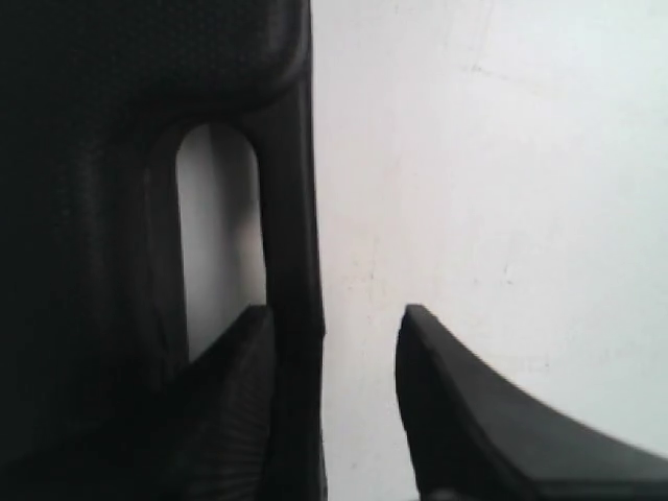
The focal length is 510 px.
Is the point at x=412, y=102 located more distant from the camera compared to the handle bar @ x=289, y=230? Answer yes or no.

yes

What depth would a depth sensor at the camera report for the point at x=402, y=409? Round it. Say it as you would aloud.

eleven centimetres

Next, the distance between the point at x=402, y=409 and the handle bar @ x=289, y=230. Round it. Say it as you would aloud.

five centimetres

